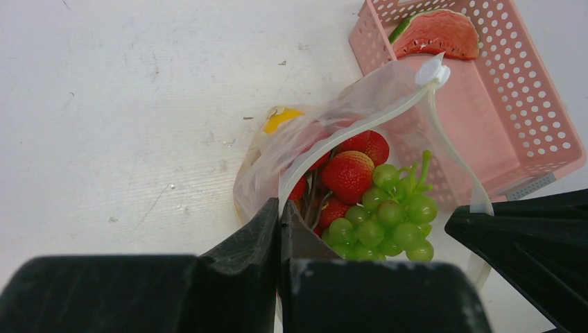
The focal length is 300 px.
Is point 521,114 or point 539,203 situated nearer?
point 539,203

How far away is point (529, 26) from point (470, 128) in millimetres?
242

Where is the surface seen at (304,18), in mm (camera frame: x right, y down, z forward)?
(18, -215, 423)

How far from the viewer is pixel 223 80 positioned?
38.3cm

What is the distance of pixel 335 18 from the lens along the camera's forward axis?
43.3cm

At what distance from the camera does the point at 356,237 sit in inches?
8.53

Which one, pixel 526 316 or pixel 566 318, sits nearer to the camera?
pixel 566 318

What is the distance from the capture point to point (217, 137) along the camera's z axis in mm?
368

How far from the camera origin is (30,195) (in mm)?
316

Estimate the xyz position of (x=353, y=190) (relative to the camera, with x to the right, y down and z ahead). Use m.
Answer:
(0.045, 0.015, 0.221)

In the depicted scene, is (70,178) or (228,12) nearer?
(70,178)

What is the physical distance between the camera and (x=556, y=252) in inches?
5.63

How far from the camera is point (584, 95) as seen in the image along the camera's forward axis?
506 mm

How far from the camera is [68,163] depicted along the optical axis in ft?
1.08

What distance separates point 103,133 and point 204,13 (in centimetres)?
20.0

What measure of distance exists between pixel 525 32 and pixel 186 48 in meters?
0.44

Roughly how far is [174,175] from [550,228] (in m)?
0.34

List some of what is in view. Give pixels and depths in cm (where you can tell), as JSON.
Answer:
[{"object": "white slider", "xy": [432, 71], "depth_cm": 15.4}, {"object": "clear zip-top bag", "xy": [361, 97]}, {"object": "watermelon slice", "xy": [439, 33], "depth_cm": 43.1}, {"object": "white zipper", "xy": [347, 135]}]
